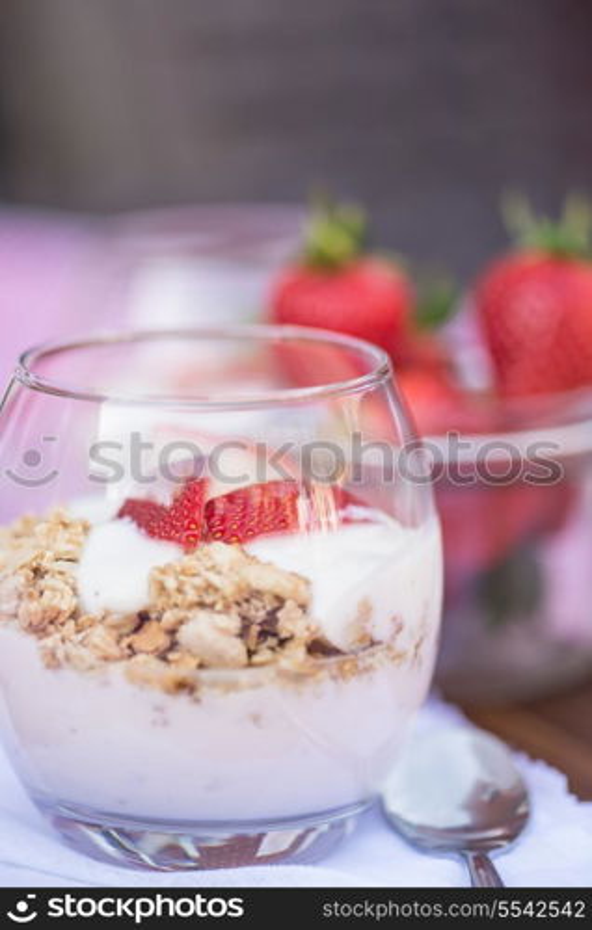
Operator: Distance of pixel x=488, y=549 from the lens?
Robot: The depth is 0.471 m.
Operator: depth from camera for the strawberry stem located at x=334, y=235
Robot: Its depth is about 0.525 m.
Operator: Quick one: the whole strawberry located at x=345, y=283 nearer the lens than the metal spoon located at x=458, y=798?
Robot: No.
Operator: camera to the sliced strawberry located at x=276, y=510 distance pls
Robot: About 0.355 m.
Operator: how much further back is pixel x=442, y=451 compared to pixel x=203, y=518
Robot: 0.105 m.
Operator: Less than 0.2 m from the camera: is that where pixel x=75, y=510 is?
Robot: No.
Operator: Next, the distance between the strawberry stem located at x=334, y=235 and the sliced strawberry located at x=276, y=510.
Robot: 0.184 m
